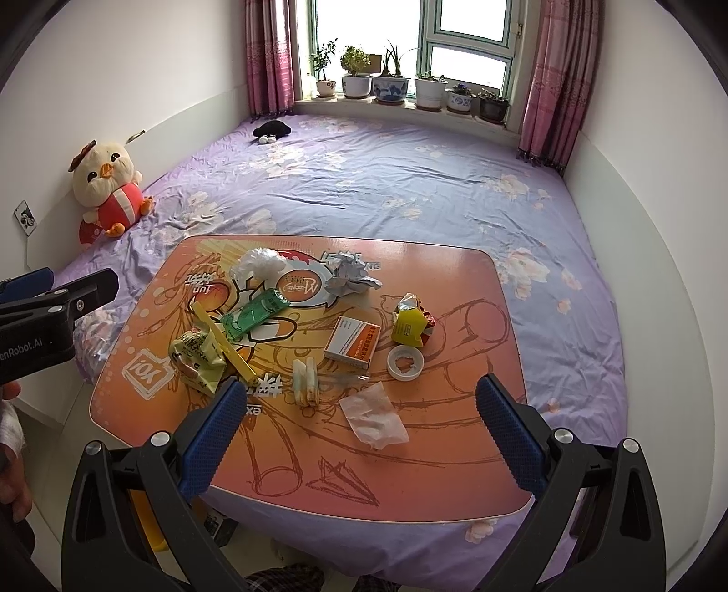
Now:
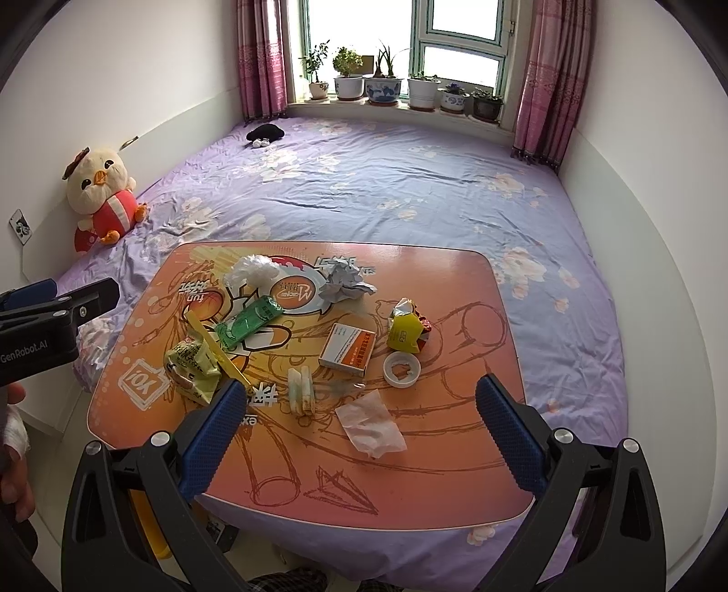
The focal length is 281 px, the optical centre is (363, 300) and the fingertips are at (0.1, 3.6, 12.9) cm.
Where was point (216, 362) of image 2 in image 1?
[221, 352]
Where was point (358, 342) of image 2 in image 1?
[363, 335]
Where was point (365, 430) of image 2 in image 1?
[368, 422]
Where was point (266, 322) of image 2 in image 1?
[272, 314]
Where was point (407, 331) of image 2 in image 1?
[411, 325]
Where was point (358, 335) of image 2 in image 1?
[363, 328]
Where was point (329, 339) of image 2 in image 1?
[334, 331]
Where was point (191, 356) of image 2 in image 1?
[197, 346]
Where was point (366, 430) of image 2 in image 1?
[369, 421]
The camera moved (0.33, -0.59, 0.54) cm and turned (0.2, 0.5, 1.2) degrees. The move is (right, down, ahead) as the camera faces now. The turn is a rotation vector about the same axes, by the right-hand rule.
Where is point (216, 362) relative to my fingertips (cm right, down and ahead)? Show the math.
Match in image 1: (221, 352)
Lens distortion: too large to triangulate
Estimated depth ≈ 28.1 cm
Right of the camera ≈ -16.7 cm
Down from the camera ≈ 7.1 cm
Offset = (right, down, depth) - fingertips = (-16.7, 7.1, 28.1) - (0.1, 3.6, 12.9) = (-16.8, 3.5, 15.2) cm
Would closing now pinch that exact spot? no
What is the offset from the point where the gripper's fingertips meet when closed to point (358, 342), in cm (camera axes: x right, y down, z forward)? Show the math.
Match in image 1: (363, 335)
Lens distortion: small
Without the rotation = (363, 335) rotated by (-0.2, -0.5, -1.2) degrees = (361, 336)
Parallax in y = 336 - 342 = -6 px, too small to triangulate
Estimated depth ≈ 30.1 cm
Right of the camera = (x - centre x) * depth / focal length = (358 - 363) * 30.1 / 281 = -0.5 cm
Down from the camera = (y - centre y) * depth / focal length = (342 - 300) * 30.1 / 281 = 4.5 cm
Offset = (right, down, depth) - fingertips = (-0.5, 4.5, 30.1) - (0.1, 3.6, 12.9) = (-0.6, 0.9, 17.2) cm
Would closing now pinch that exact spot? no
